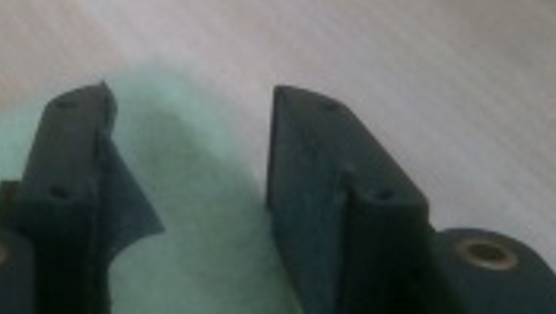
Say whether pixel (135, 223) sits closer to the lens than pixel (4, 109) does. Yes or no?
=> yes
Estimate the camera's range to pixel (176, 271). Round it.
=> 10cm from the camera.
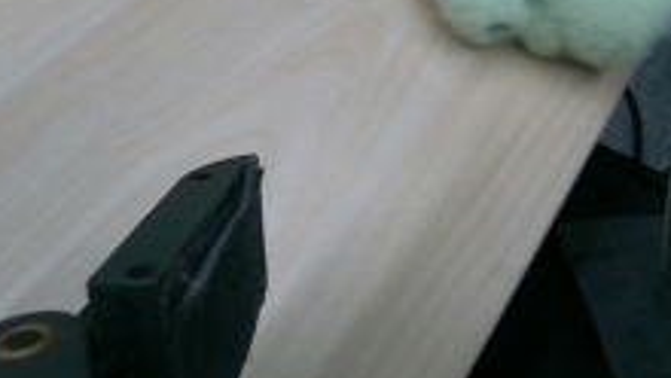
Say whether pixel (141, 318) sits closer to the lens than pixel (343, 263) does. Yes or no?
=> yes
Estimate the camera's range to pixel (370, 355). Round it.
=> 13cm from the camera.
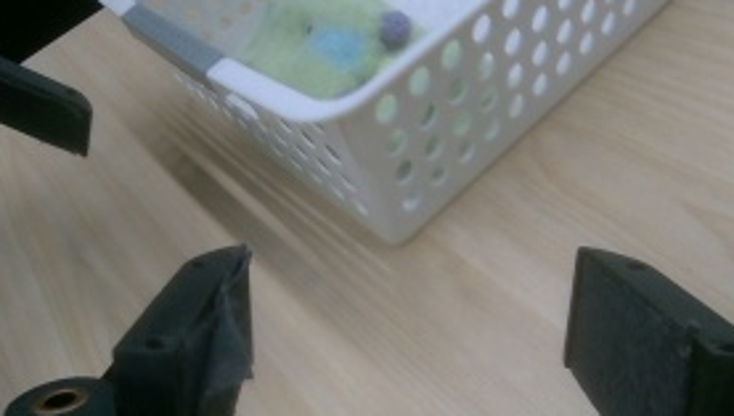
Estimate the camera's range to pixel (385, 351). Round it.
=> 21cm from the camera.
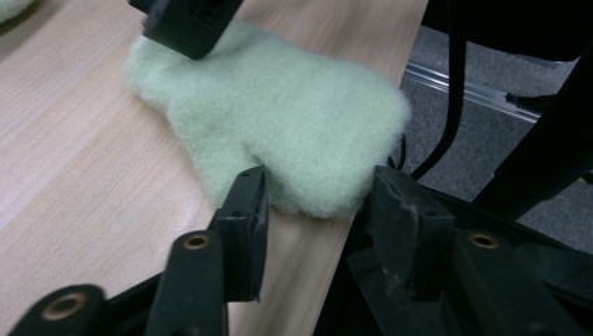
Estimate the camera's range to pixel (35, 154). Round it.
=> 12cm from the camera.
